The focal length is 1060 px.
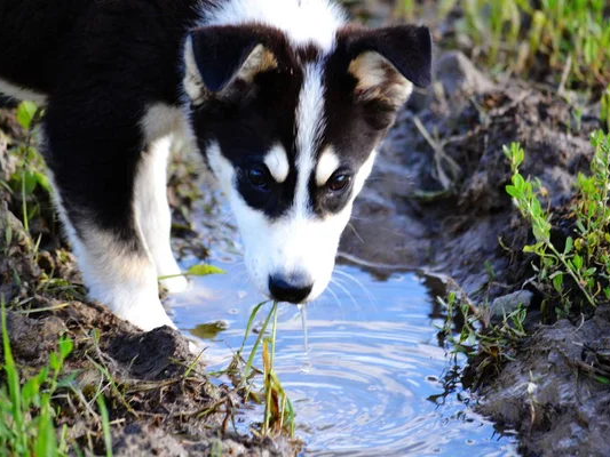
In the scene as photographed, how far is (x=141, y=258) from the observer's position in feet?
14.9

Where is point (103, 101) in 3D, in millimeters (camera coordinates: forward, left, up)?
(4261, 809, 513)

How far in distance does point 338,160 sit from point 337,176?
64 mm

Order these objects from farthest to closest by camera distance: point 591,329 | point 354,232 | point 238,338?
point 354,232 → point 238,338 → point 591,329

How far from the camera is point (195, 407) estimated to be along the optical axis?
374 cm

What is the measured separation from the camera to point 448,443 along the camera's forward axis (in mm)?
3801

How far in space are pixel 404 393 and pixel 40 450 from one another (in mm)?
1731

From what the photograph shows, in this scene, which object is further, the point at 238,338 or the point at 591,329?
the point at 238,338

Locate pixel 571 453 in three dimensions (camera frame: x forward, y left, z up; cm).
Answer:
(352, -89, -75)

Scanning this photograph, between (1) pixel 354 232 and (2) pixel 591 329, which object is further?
(1) pixel 354 232

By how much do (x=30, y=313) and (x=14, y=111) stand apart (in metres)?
1.95

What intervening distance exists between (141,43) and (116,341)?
47.0 inches

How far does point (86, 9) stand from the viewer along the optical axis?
4.34m

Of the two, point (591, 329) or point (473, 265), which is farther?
point (473, 265)

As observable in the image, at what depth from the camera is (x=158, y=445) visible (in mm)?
3291

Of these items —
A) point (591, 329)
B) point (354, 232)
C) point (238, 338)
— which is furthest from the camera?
point (354, 232)

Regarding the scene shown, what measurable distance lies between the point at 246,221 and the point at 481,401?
3.68 feet

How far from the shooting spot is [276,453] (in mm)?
3496

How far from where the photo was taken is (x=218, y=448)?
3.29m

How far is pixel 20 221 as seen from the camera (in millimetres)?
4939

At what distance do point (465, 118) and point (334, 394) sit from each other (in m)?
2.47

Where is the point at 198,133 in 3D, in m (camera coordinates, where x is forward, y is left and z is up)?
(4.29, 0.43, 0.39)

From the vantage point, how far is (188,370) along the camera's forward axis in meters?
3.76
